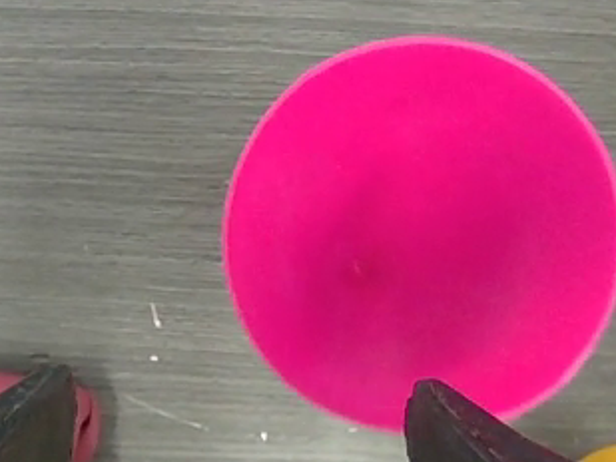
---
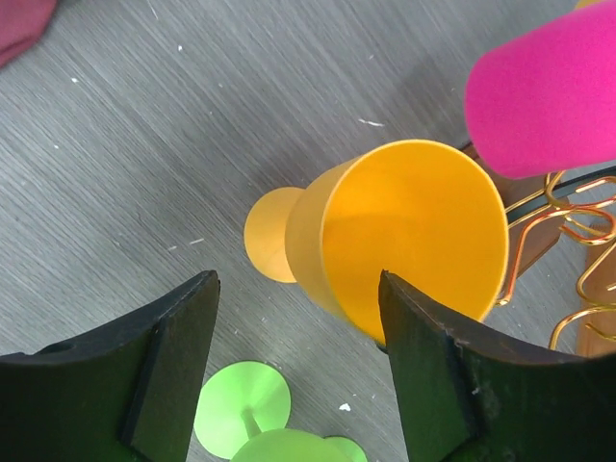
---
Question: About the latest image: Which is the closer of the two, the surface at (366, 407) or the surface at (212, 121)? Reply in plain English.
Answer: The surface at (212, 121) is closest.

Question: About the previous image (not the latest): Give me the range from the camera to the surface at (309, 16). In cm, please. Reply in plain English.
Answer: Its depth is about 33.7 cm.

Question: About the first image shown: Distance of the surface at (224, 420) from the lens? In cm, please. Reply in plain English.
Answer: The surface at (224, 420) sits about 31.5 cm away.

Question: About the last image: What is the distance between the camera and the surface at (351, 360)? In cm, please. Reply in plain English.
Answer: Around 31.8 cm.

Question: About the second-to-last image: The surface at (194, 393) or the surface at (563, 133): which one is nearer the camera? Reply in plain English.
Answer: The nearer one is the surface at (563, 133).

